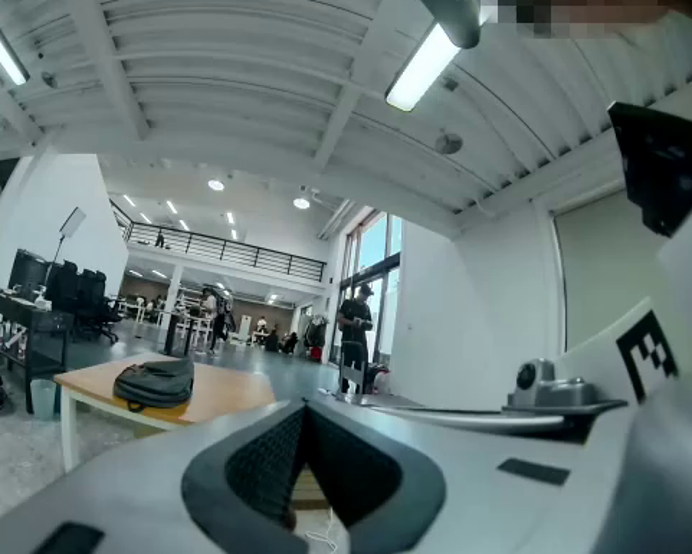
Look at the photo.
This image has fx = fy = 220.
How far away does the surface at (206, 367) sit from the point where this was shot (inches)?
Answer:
53 in
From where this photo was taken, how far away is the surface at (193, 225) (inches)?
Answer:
256 in
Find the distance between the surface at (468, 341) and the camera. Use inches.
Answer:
95 in
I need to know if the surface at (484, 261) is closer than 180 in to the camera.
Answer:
yes
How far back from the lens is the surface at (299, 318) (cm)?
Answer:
741 cm
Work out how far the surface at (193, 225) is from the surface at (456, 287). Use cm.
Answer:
809 cm
